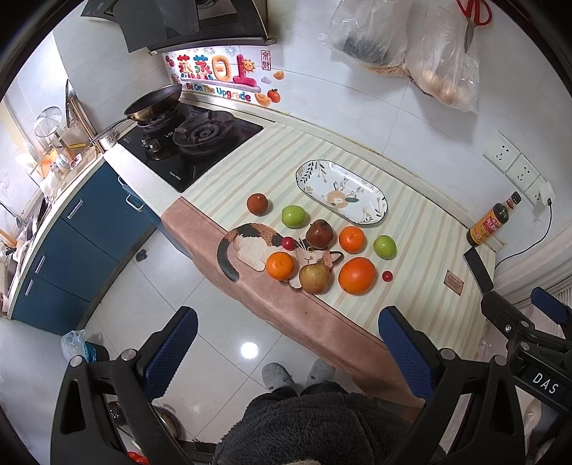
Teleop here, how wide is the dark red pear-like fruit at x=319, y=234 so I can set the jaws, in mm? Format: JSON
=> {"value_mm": 62}
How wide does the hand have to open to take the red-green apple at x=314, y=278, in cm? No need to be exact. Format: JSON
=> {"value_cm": 7}
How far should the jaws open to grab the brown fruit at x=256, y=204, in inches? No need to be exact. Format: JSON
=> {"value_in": 2}
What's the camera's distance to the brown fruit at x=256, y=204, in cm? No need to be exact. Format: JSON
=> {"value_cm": 54}
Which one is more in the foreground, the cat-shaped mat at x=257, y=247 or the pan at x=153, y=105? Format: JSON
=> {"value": "cat-shaped mat"}
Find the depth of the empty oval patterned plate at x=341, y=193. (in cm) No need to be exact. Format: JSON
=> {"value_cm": 60}
